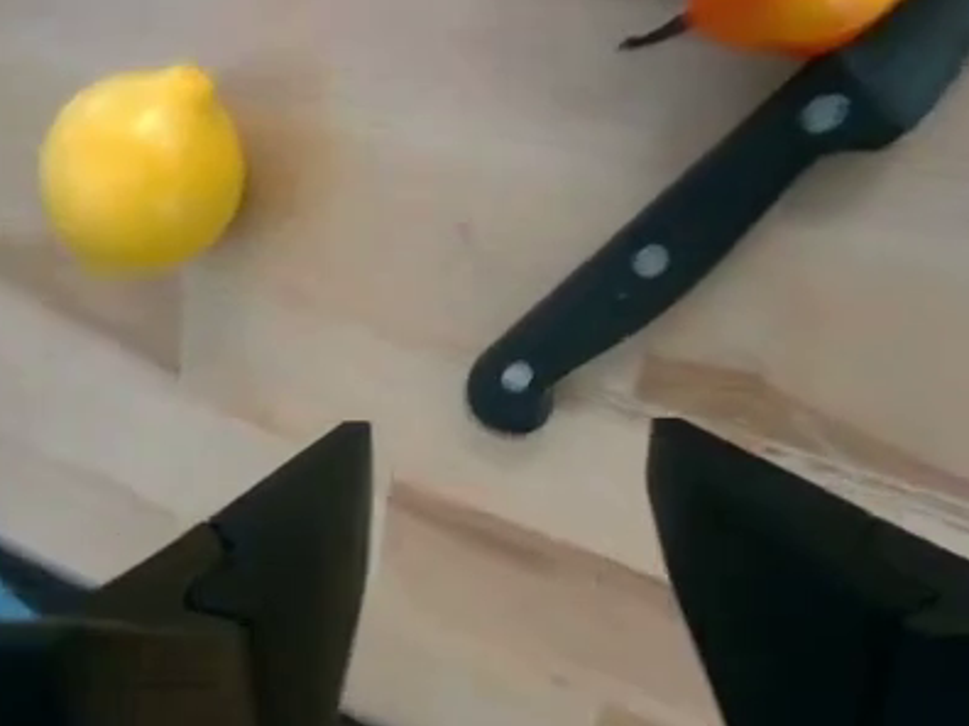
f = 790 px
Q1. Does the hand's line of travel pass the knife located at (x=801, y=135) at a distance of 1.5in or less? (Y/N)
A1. N

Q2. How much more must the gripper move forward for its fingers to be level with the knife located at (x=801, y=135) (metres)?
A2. Still 0.043m.

